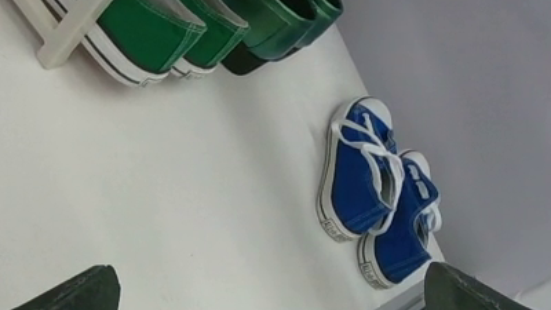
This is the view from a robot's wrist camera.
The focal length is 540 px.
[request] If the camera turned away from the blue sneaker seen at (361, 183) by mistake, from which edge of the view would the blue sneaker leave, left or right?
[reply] Right
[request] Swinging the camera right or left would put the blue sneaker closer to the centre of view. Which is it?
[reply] Right
